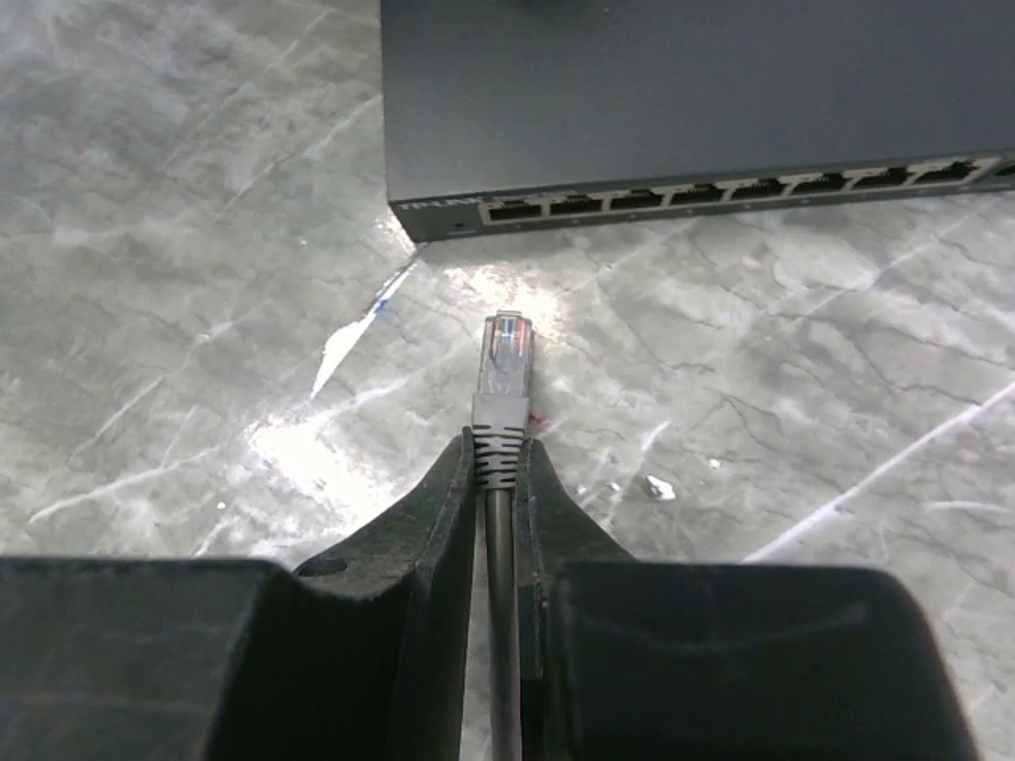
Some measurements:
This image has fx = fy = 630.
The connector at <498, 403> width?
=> It's about 0.5in across.
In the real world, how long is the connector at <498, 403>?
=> About 1.7in, I think.
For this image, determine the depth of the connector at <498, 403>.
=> Somewhere near 5.8in.
